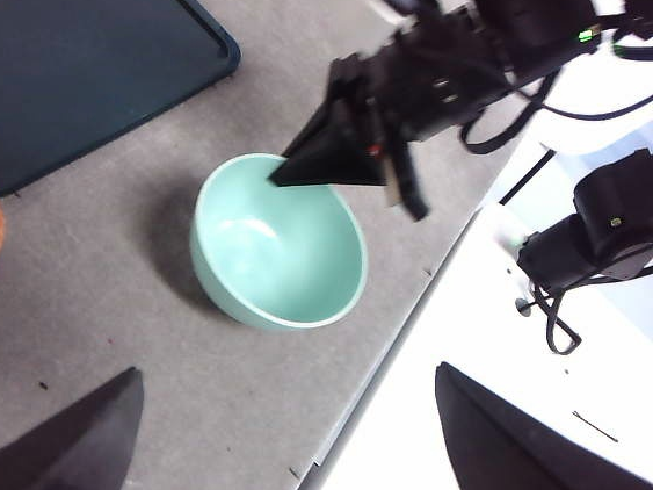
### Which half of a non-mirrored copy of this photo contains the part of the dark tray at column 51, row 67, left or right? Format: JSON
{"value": "left"}

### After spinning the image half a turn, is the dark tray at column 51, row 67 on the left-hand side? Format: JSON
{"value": "no"}

